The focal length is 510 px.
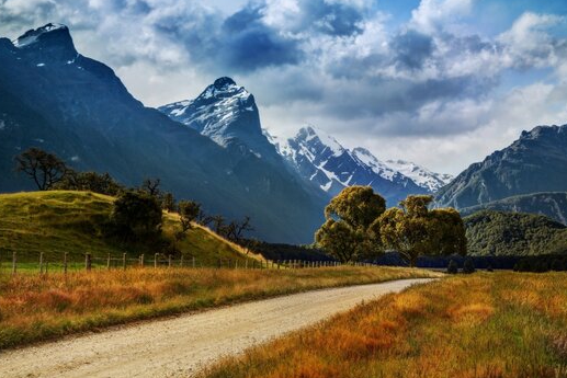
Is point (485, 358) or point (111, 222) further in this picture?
point (111, 222)

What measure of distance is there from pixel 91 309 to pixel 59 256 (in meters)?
39.5

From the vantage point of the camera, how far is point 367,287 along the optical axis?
126ft

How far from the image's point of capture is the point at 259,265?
7789 cm

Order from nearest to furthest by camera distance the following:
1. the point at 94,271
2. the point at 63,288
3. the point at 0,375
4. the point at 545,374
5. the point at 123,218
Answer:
the point at 545,374 < the point at 0,375 < the point at 63,288 < the point at 94,271 < the point at 123,218

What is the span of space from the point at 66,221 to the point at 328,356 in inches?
2484

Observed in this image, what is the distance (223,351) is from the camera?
13.1m

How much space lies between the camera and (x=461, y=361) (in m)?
7.91

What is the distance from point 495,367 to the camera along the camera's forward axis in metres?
7.01

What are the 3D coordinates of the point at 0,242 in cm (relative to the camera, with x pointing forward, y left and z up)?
(5352, 2942, -559)

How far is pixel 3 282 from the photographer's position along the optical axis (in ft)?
66.4

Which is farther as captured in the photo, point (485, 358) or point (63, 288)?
point (63, 288)

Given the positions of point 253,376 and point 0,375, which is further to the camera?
point 0,375

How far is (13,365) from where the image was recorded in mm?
11500

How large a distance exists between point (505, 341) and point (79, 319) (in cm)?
1326

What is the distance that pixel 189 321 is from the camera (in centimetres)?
1889

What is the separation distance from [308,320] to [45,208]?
5825cm

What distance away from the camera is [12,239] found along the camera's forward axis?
5529cm

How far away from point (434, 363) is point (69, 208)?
68426mm

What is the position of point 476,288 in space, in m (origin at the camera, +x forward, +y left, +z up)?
(23.02, -8.85, -4.58)

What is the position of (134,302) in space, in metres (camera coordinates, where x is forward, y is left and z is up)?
(21.19, 6.17, -4.72)

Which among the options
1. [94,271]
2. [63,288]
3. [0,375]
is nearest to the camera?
[0,375]

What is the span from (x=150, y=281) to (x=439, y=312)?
1515cm
